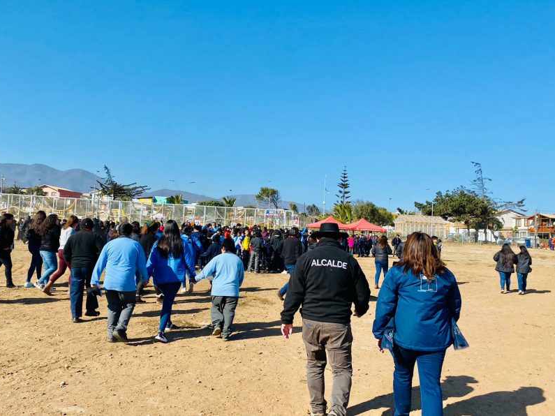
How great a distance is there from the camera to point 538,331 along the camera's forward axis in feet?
28.2

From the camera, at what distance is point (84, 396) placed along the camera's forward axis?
4.45 metres

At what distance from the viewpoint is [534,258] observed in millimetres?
33795

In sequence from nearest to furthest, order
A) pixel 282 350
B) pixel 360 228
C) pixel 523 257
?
pixel 282 350 < pixel 523 257 < pixel 360 228

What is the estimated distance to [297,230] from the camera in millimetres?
11263

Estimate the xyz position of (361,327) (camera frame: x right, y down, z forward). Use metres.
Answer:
(1.64, 2.33, 8.39)

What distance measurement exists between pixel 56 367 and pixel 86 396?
1.12 metres

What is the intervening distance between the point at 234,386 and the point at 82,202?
3301cm

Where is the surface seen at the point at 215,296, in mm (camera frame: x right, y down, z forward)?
(-987, 1403, 6762)

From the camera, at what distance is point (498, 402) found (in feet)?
15.8

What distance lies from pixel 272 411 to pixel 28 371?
3.03m

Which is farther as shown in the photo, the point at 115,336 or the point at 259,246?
the point at 259,246

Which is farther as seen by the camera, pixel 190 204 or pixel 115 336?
pixel 190 204

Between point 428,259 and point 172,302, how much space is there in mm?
4236

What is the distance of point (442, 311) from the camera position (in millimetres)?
3652

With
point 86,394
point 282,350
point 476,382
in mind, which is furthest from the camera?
point 282,350

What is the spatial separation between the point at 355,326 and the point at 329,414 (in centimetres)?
463

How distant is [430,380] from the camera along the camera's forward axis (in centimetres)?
358

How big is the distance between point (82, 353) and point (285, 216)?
2830 centimetres

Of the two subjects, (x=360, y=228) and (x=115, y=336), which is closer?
(x=115, y=336)

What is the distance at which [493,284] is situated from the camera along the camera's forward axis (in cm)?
1650

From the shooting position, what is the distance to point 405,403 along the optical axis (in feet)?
12.5

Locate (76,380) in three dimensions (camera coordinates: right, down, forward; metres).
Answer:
(-2.32, 1.99, 4.87)
